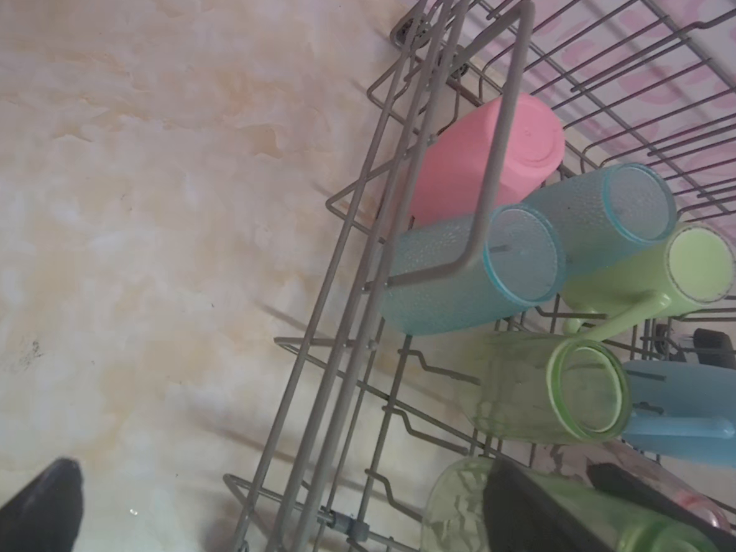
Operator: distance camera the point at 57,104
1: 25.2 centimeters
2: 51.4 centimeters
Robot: 1: 25.2 centimeters
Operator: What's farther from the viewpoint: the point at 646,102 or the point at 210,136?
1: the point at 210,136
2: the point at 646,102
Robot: 2: the point at 646,102
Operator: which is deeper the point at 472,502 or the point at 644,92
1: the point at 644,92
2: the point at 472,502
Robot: 1: the point at 644,92
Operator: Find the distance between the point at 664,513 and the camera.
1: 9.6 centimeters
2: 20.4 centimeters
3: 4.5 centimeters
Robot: 2: 20.4 centimeters
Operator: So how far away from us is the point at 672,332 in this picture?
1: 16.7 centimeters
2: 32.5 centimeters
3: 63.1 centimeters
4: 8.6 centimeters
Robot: 3: 63.1 centimeters
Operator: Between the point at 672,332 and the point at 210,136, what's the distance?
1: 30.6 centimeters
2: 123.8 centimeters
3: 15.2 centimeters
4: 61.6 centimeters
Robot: 4: 61.6 centimeters
